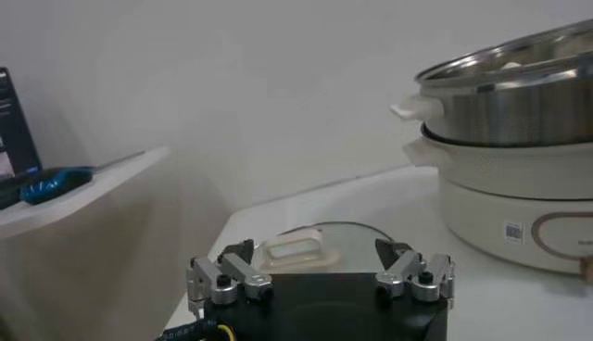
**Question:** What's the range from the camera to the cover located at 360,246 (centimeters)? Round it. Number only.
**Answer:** 46

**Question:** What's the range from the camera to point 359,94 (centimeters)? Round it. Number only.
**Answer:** 67

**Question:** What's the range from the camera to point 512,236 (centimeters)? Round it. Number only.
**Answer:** 32

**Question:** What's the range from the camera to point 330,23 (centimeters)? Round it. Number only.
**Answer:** 62

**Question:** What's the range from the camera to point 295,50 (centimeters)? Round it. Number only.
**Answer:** 64

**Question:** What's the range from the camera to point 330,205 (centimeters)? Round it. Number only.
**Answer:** 63

